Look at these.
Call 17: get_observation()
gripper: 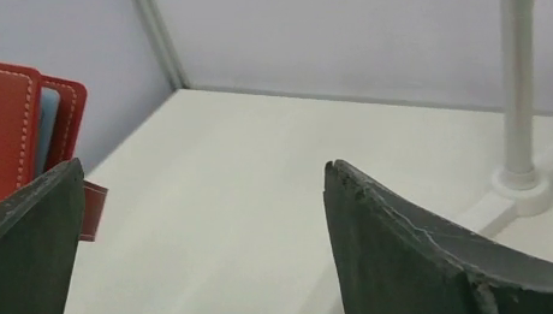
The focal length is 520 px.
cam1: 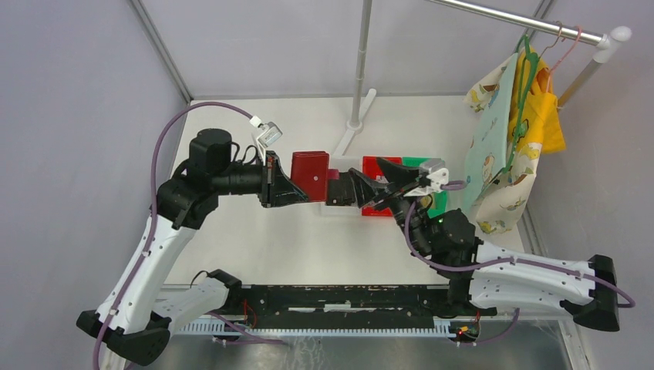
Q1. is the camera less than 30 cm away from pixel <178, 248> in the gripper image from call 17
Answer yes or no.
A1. no

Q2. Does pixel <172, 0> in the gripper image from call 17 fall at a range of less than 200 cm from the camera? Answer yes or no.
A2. yes

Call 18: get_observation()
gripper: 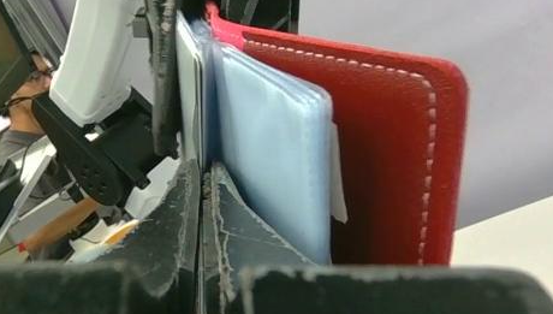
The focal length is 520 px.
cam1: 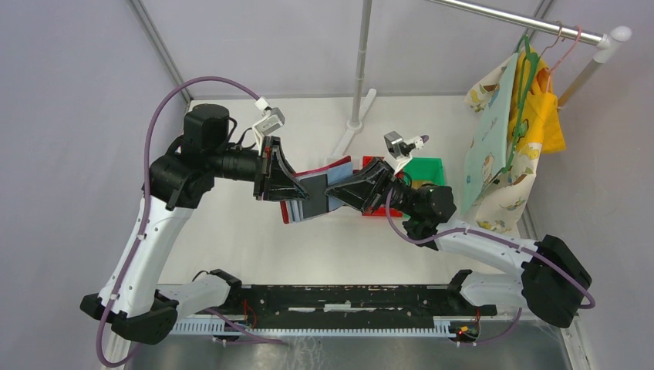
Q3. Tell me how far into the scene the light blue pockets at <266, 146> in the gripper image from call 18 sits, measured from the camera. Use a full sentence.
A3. The light blue pockets at <266, 146> in the gripper image from call 18 sits about 12.0 cm away.

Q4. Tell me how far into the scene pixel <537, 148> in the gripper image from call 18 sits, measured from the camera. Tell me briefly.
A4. Close to 73.2 cm.

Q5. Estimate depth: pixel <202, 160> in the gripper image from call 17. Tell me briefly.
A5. It's roughly 80.9 cm from the lens.

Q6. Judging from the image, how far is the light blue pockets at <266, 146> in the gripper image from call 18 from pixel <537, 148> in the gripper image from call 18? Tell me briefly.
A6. ~70.1 cm

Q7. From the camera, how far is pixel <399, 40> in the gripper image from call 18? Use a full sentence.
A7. Pixel <399, 40> in the gripper image from call 18 sits about 69.5 cm away.

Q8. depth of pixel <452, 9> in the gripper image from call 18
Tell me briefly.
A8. Roughly 67.0 cm.

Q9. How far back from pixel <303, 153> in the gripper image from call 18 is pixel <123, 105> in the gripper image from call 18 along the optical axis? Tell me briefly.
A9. The gap is 38.8 cm.

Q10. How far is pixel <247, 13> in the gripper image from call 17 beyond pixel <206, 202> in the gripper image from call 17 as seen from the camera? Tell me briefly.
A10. Roughly 13.2 cm.

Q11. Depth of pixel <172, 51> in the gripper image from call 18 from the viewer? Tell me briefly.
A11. Close to 17.9 cm.

